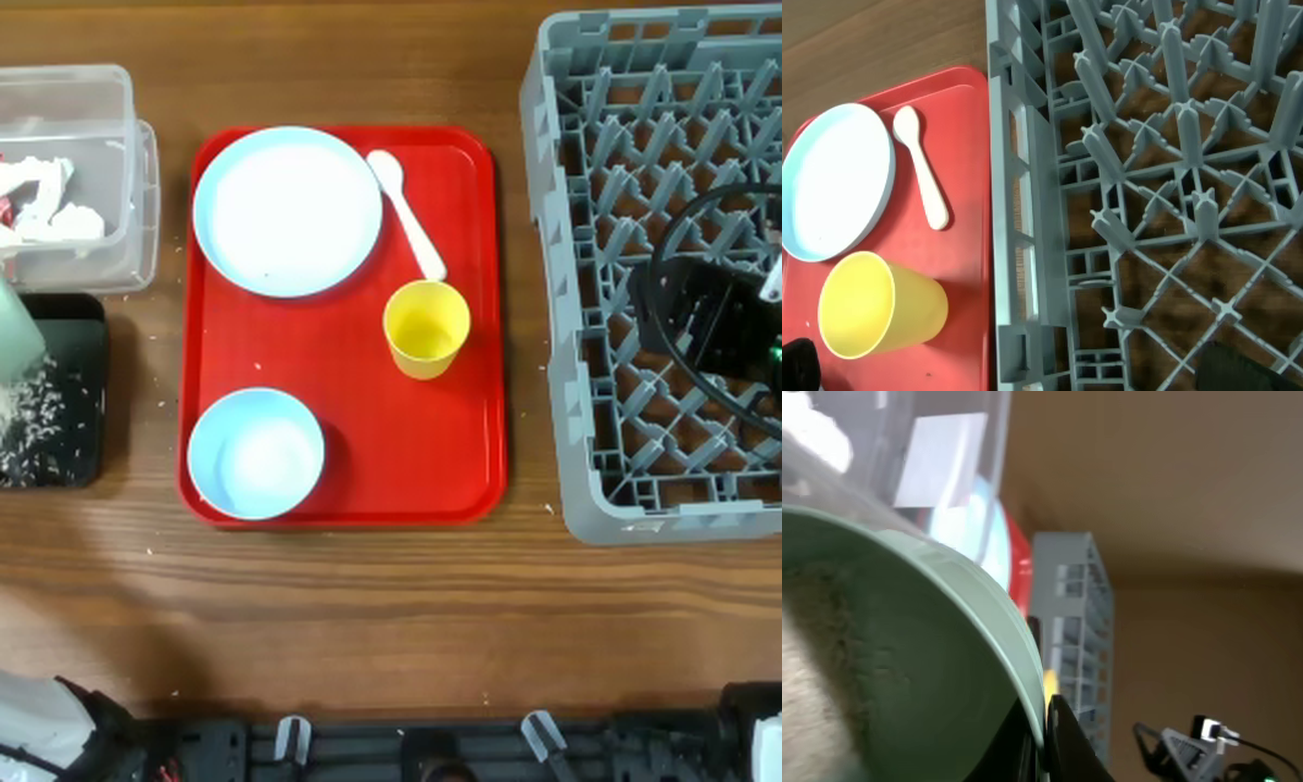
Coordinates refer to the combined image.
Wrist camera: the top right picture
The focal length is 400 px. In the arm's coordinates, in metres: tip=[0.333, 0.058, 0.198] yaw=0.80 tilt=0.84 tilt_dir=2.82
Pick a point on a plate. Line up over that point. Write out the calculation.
Plate: pixel (840, 178)
Spot straight below the gripper: (1138, 346)
Gap right in the image ≈ -0.315 m
Gap up in the image ≈ 0.178 m
Image right, in the arm's axes = (cos(yaw), sin(yaw)) = (cos(0.80), sin(0.80)) = (0.697, 0.717)
Image up, in the arm's axes = (-sin(yaw), cos(yaw)) = (-0.717, 0.697)
Move = gap right · image right + gap up · image up = -0.315 · (0.697, 0.717) + 0.178 · (-0.717, 0.697) = (-0.347, -0.102) m
Target = tip + move = (0.333, 0.058) + (-0.347, -0.102) = (-0.014, -0.044) m
Length of the move = √((-0.347)² + (-0.102)²) = 0.362 m
Lined up before the move (within 0.02 m)? 0.362 ≥ 0.02, so no
